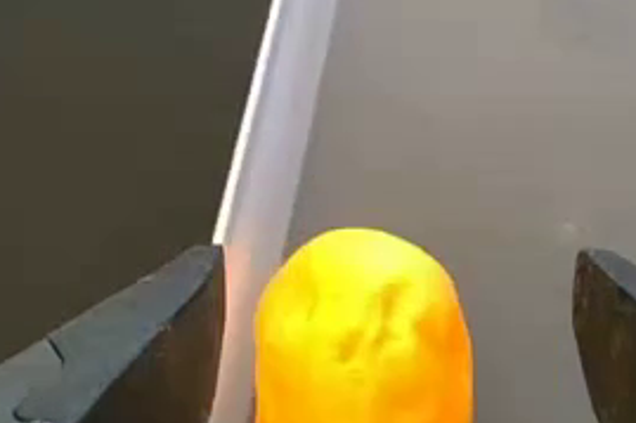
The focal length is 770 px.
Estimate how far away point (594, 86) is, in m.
0.255
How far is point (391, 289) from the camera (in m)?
0.179
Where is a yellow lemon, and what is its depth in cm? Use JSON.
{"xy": [365, 353], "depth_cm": 17.0}
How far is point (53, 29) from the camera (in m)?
0.266
